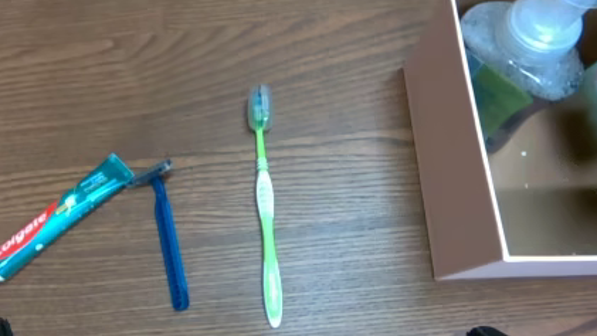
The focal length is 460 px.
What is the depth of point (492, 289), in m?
0.338
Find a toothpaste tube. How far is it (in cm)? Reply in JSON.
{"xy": [111, 176], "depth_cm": 37.2}
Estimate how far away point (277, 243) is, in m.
0.356
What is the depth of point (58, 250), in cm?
36.1
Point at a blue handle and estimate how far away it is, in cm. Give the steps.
Position in the image: (163, 207)
Opposite edges: (157, 178), (182, 310)
Span in pixels = √((182 - 157)² + (310 - 178)²) = 134 px
Physical span ≈ 10.5 cm
Depth = focal length · physical span / span in pixels = 460 · 10.5 / 134 = 36.0 cm
